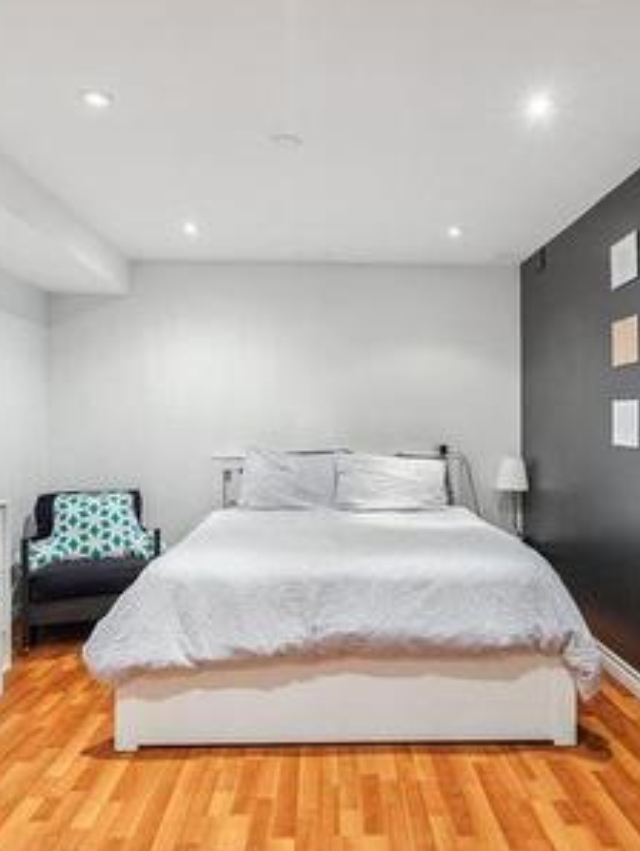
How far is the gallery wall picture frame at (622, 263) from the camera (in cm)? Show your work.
Edges: (636, 231), (613, 289)
True size ≈ 28.5 cm
Apparent size = sqrt((636 - 613)^2 + (289 - 231)^2) = 62 px
Focal length ≈ 690 px
Depth = focal length * true size / apparent size = 690 * 28.5 / 62 = 317.2 cm
